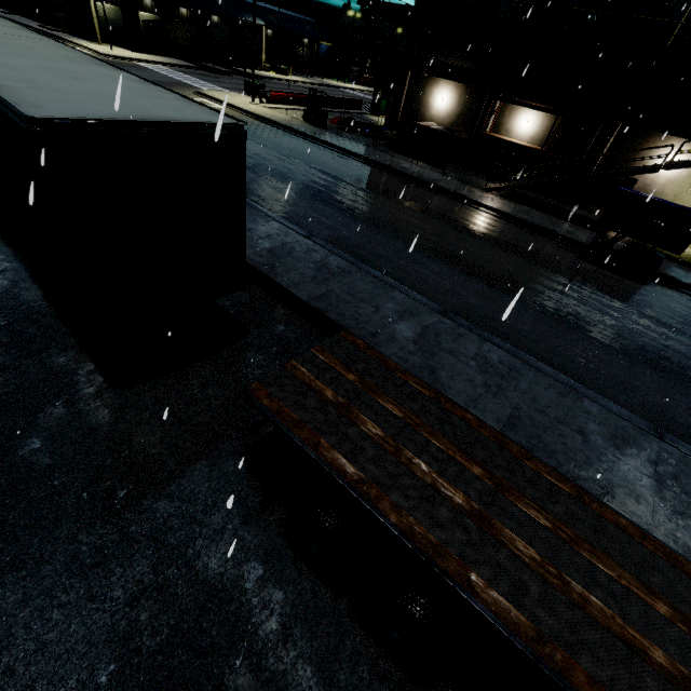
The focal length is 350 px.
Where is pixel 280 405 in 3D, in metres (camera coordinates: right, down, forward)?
(-0.82, 0.76, 4.36)

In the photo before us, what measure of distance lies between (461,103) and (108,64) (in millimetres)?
27242

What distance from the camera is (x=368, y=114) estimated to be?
38.2m

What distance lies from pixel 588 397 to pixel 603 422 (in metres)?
0.65

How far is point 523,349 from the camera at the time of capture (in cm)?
891

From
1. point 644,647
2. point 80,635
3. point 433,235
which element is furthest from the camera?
point 433,235

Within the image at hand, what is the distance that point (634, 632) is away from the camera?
3.16m

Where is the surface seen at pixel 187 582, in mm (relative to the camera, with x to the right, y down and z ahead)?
(-1899, 2846, 4148)

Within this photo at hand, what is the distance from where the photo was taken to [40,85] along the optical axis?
466 centimetres

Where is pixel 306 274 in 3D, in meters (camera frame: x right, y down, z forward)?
(-1.05, -1.89, 9.22)

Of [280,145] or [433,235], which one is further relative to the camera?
[280,145]

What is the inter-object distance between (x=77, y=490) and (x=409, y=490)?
4.40 m

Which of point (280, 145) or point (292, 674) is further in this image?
point (280, 145)

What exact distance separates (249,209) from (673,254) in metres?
21.2

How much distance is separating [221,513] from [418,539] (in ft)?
9.30

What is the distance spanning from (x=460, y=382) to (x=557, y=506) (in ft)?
10.7

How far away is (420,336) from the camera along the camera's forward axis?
317 inches

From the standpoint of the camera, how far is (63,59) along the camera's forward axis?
6.59 m

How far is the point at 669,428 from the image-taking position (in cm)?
762

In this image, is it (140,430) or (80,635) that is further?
(140,430)

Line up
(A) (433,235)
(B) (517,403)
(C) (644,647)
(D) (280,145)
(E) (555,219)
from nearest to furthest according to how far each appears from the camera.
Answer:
(C) (644,647)
(B) (517,403)
(A) (433,235)
(E) (555,219)
(D) (280,145)

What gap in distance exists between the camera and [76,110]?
405 cm

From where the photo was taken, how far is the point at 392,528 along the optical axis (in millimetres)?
3475
